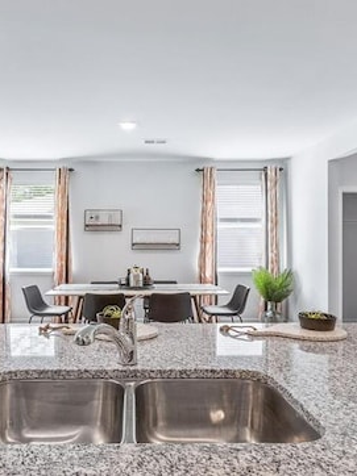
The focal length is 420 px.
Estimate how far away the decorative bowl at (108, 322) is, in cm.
166.9
